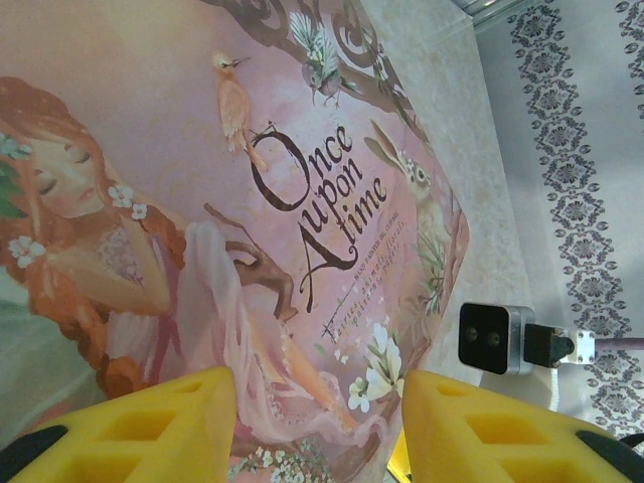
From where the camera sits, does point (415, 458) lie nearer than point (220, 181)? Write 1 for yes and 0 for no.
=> 1
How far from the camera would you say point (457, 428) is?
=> Close to 6.5 cm.
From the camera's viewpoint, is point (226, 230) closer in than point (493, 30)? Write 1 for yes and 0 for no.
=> 1
